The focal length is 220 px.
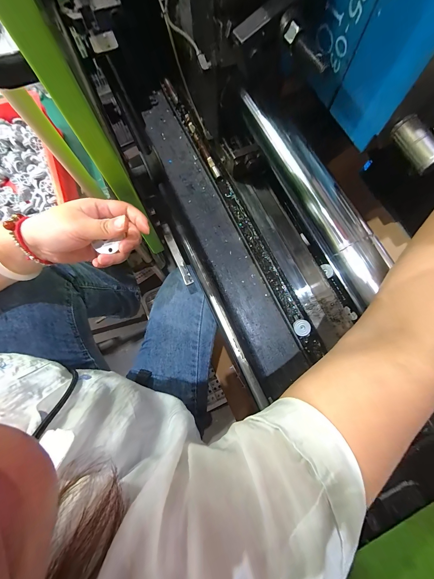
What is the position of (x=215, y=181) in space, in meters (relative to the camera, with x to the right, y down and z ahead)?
(-0.001, -0.237, 0.503)

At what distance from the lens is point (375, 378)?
15.4 cm

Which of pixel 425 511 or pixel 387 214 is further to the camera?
pixel 387 214

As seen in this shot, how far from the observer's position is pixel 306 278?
1.389 feet

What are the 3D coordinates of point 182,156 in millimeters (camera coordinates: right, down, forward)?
(-78, -309, 535)

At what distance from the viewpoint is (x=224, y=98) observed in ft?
1.301

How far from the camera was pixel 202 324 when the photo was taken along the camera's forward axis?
1.415ft

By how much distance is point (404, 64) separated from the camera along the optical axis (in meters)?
0.237

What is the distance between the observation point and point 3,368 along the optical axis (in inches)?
9.64

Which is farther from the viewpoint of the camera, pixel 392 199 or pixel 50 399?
pixel 392 199

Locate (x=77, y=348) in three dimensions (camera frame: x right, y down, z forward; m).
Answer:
(-0.253, 0.111, 0.408)

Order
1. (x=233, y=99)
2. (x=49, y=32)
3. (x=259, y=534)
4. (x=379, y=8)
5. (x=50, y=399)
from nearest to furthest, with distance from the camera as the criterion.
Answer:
1. (x=259, y=534)
2. (x=49, y=32)
3. (x=50, y=399)
4. (x=379, y=8)
5. (x=233, y=99)

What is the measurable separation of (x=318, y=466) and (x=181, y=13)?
679mm

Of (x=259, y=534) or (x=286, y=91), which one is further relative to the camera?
(x=286, y=91)

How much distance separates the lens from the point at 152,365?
1.400ft

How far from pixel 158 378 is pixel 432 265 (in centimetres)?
42.0

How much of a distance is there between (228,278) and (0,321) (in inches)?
14.15

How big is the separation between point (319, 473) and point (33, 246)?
0.326 meters

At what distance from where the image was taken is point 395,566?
208mm

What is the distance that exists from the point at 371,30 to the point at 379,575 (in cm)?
58.9

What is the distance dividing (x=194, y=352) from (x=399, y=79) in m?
0.464

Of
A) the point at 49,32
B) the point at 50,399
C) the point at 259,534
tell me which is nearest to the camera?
the point at 259,534

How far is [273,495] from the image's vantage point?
0.362 feet
